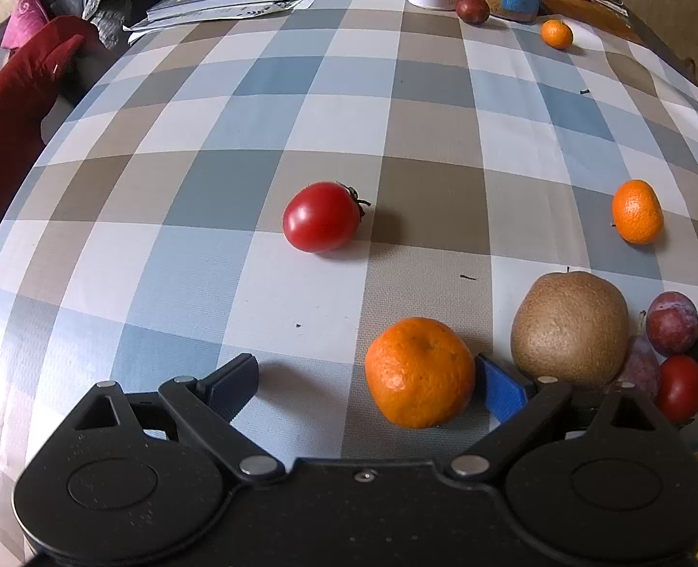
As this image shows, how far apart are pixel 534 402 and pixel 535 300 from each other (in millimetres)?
65

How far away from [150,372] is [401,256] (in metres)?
0.144

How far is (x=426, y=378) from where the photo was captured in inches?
4.77

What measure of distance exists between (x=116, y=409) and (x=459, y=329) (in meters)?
0.145

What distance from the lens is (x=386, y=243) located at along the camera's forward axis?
186 mm

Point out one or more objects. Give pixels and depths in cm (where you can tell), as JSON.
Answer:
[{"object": "brown kiwi-like fruit", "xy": [569, 328], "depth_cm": 11.8}, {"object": "small mandarin", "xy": [556, 33], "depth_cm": 27.3}, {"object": "red tomato", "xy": [321, 216], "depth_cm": 16.3}, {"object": "checked tablecloth", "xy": [411, 121], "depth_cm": 22.8}, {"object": "plum", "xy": [472, 8], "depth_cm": 28.5}, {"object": "small tomato", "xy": [679, 387]}]

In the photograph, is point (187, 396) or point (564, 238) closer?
point (187, 396)

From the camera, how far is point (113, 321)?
0.570 ft

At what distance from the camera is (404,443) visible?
143mm

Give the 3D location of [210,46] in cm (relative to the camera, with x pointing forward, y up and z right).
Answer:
(30.5, 25.5, -15.3)

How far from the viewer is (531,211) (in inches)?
7.58

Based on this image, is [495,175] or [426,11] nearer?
[495,175]

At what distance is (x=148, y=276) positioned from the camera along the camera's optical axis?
18.5 centimetres

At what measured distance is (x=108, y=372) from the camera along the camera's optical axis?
161mm

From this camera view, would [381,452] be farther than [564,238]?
No

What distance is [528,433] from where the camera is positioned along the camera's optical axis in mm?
68

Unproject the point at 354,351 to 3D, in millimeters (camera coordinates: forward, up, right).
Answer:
(162, -31, 2)

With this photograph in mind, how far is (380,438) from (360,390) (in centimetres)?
2.4
